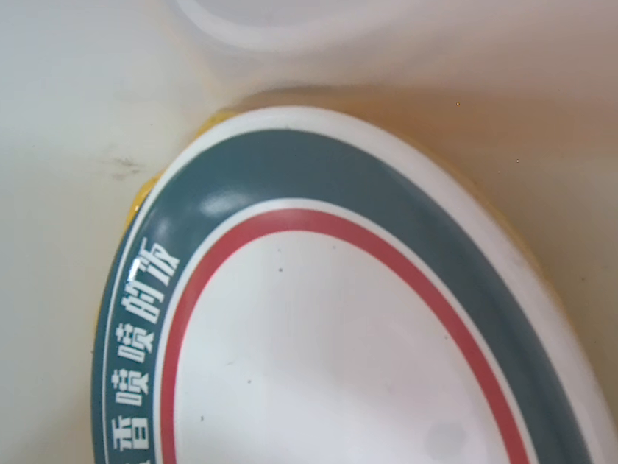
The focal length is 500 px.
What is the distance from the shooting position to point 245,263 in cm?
16.2

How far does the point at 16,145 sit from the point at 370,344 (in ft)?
0.469

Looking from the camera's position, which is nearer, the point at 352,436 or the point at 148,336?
the point at 352,436

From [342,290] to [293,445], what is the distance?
5.1cm

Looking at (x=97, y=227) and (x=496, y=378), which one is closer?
(x=496, y=378)

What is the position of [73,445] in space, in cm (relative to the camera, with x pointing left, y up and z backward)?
(8.7, -7.9, -22.6)

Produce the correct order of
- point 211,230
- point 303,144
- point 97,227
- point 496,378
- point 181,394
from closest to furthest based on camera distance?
point 496,378 → point 303,144 → point 211,230 → point 181,394 → point 97,227

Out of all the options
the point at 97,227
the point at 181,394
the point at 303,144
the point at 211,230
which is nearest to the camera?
the point at 303,144

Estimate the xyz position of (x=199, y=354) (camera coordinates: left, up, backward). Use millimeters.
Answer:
(34, -39, -184)

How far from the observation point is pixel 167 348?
19.3 centimetres

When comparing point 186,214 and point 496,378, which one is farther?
point 186,214

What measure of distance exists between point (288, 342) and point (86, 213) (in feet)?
0.338

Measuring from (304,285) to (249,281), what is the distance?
0.023 m

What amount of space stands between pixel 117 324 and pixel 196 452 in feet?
0.172

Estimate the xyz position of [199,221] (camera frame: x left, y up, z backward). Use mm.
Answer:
(31, 2, -172)

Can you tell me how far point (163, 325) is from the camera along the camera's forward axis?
193 millimetres

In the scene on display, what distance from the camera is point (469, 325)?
10.1 centimetres

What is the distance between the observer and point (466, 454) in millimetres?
108

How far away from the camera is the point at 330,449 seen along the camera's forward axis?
142 mm

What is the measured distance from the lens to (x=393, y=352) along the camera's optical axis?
0.124 m

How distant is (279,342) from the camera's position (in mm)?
157

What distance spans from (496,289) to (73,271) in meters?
0.175

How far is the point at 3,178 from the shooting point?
0.205 metres
